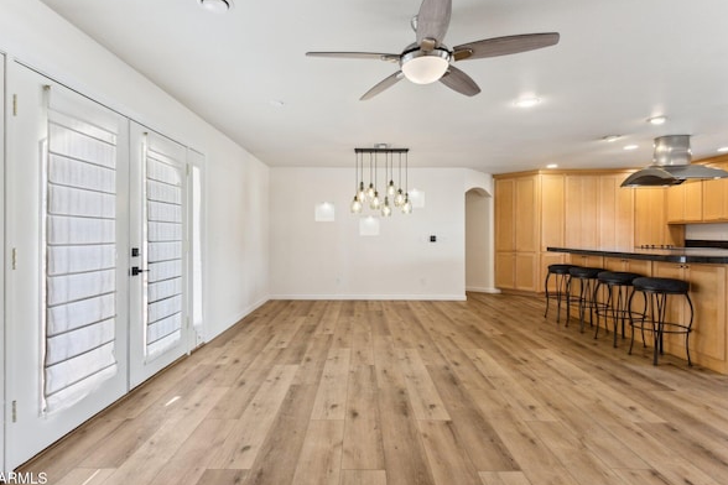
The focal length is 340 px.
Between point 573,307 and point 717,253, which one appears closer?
point 717,253

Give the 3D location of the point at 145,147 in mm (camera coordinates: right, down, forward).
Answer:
(-1875, -812, 2852)

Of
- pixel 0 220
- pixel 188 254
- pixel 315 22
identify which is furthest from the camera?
pixel 188 254

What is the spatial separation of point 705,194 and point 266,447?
26.1 feet

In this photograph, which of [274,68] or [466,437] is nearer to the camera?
[466,437]

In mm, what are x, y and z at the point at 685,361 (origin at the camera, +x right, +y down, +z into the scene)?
(3244, 1206, 3562)

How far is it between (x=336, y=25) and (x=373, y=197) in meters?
2.95

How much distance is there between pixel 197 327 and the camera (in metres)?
3.79

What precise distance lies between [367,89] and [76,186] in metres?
2.38

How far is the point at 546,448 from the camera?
81.9 inches

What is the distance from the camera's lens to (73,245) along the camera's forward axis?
6.95 ft

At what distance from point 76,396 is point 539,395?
3319mm

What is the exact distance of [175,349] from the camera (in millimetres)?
3369

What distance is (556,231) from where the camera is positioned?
6954mm

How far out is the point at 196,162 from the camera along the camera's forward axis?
12.3 feet

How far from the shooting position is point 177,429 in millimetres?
2220

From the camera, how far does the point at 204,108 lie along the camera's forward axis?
3572 millimetres

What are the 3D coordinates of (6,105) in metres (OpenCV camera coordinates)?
(-1.87, -0.72, 1.72)

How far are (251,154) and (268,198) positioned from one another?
49.0 inches

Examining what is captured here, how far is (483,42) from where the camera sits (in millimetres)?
1835

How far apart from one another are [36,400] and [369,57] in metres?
2.73

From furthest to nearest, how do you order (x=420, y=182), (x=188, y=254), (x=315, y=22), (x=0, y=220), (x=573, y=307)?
(x=420, y=182) > (x=573, y=307) > (x=188, y=254) > (x=315, y=22) > (x=0, y=220)

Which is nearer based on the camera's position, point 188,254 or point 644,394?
point 644,394
